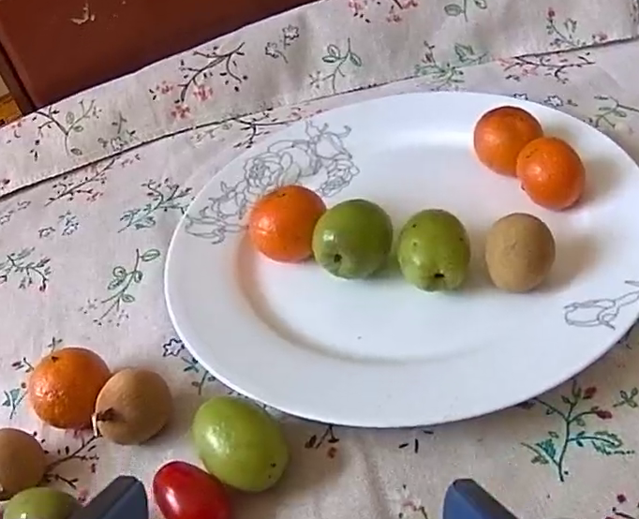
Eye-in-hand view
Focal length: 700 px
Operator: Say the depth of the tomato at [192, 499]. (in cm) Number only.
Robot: 20.3
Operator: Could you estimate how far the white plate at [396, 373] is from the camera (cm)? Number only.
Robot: 23.0
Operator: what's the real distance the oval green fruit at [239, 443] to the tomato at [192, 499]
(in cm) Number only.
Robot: 2.3
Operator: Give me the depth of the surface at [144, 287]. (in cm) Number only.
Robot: 31.2
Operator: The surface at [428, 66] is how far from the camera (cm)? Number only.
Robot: 40.6
